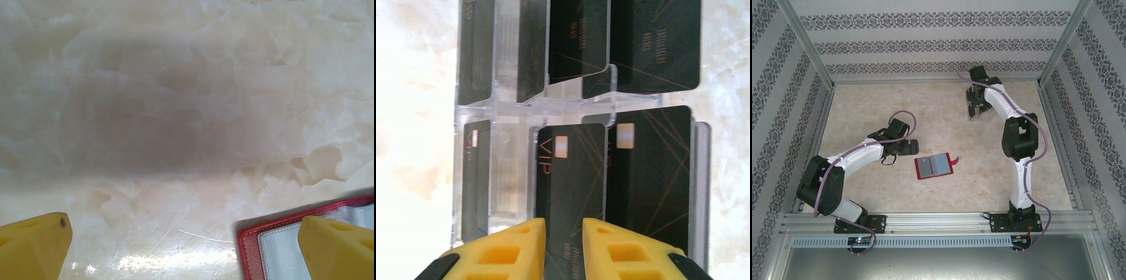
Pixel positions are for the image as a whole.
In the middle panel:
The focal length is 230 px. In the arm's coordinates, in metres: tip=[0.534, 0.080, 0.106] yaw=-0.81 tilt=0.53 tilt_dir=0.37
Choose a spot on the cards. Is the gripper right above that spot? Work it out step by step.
Cards: pixel (650, 169)
Going straight down, the gripper lands at: (557, 218)
Error right in the image ≈ 0.030 m
Error up in the image ≈ 0.024 m
Image right, in the arm's axes = (cos(yaw), sin(yaw)) = (cos(-0.81), sin(-0.81)) = (0.689, -0.724)
Image up, in the arm's axes = (-sin(yaw), cos(yaw)) = (0.724, 0.689)
Move = error right · image right + error up · image up = 0.030 · (0.689, -0.724) + 0.024 · (0.724, 0.689) = (0.038, -0.005) m
Target = tip + move = (0.534, 0.080) + (0.038, -0.005) = (0.572, 0.075) m
Distance to move = √(0.038² + (-0.005)²) = 0.038 m
Lined up (within 0.02 m)? 0.038 ≥ 0.02, so no
